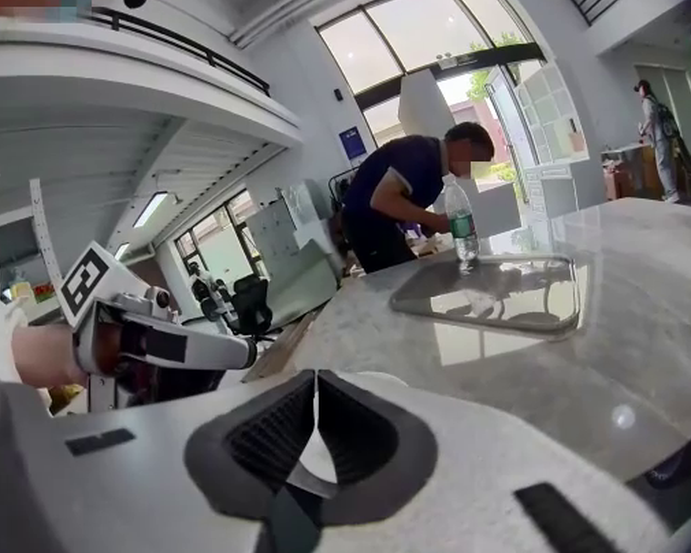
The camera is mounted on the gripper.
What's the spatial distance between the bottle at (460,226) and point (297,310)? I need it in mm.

2679 mm

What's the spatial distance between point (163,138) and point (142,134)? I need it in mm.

233 mm

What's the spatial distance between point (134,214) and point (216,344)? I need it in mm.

4581 mm

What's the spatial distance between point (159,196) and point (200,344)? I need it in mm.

3247 mm

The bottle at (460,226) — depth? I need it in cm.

50.3 cm

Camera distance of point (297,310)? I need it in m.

2.915 m

